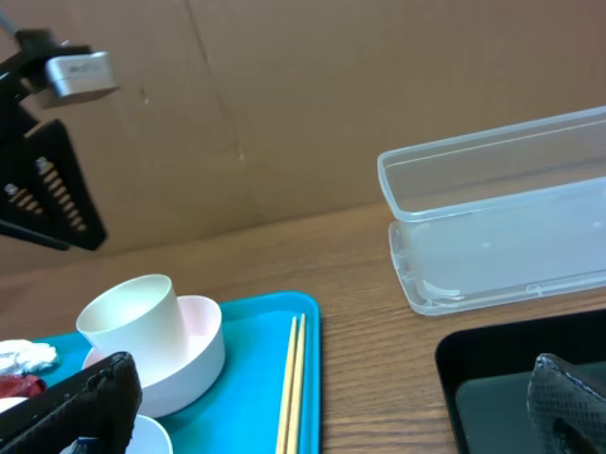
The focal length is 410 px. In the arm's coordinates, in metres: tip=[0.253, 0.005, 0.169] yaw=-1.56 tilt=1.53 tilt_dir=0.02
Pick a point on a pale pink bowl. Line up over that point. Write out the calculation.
Pale pink bowl: pixel (174, 391)
Going straight down, the gripper lands: below the picture
Gap right in the picture ≈ -0.160 m
Gap up in the picture ≈ 0.153 m
Picture right, in the arm's axes = (cos(yaw), sin(yaw)) = (cos(-1.56), sin(-1.56)) = (0.011, -1.000)
Picture up, in the arm's axes = (-sin(yaw), cos(yaw)) = (1.000, 0.011)
Move = gap right × picture right + gap up × picture up = -0.160 × (0.011, -1.000) + 0.153 × (1.000, 0.011) = (0.151, 0.162) m
Goal = tip + move = (0.253, 0.005) + (0.151, 0.162) = (0.404, 0.167) m
Length of the move = √(0.151² + 0.162²) = 0.221 m
Lined up before the move (within 0.02 m)? 0.221 ≥ 0.02, so no
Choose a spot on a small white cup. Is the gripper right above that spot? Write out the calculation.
Small white cup: pixel (126, 329)
Going straight down, the gripper lands: below the picture
Gap right in the picture ≈ -0.182 m
Gap up in the picture ≈ 0.168 m
Picture right, in the arm's axes = (cos(yaw), sin(yaw)) = (cos(-1.56), sin(-1.56)) = (0.011, -1.000)
Picture up, in the arm's axes = (-sin(yaw), cos(yaw)) = (1.000, 0.011)
Move = gap right × picture right + gap up × picture up = -0.182 × (0.011, -1.000) + 0.168 × (1.000, 0.011) = (0.166, 0.184) m
Goal = tip + move = (0.253, 0.005) + (0.166, 0.184) = (0.419, 0.189) m
Length of the move = √(0.166² + 0.184²) = 0.248 m
Lined up (within 0.02 m)? 0.248 ≥ 0.02, so no
